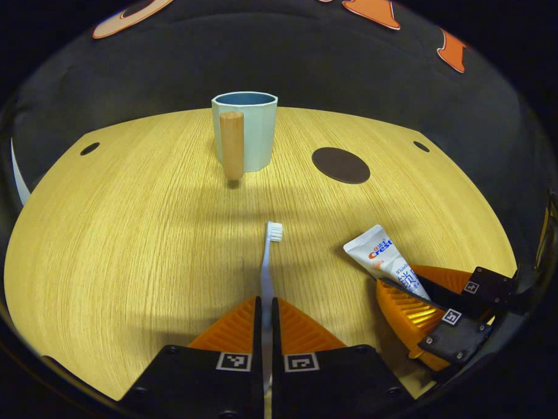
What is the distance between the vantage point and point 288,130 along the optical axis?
33.8 cm

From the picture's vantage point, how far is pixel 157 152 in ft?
0.897

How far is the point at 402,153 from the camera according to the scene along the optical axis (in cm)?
35.9

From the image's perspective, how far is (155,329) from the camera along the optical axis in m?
0.120

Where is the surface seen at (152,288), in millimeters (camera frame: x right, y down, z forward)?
(-120, 86, 145)

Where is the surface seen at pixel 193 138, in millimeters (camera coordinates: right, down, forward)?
(-148, -145, 302)

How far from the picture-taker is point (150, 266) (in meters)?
0.159

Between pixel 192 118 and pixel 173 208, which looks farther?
pixel 192 118

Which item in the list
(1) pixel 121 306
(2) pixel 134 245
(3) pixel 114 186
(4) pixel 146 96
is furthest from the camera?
(4) pixel 146 96

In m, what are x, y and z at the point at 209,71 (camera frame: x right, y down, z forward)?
(-0.123, -0.304, 0.269)

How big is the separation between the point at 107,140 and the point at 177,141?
0.222 metres

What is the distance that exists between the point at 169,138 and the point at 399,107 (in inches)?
21.54

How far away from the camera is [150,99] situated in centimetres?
29.1

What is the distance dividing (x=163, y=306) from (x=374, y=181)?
32.9cm

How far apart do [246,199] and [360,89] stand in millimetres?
391

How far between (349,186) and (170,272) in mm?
252

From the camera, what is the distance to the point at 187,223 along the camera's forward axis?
0.197 metres

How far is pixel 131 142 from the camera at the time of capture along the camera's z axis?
0.960ft

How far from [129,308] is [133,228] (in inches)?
4.21

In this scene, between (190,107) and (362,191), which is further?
(190,107)

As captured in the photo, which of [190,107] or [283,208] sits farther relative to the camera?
[190,107]

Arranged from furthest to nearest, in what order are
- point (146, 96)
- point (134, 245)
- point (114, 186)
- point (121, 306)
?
point (146, 96) → point (114, 186) → point (134, 245) → point (121, 306)

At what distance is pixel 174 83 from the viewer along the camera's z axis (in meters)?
0.271
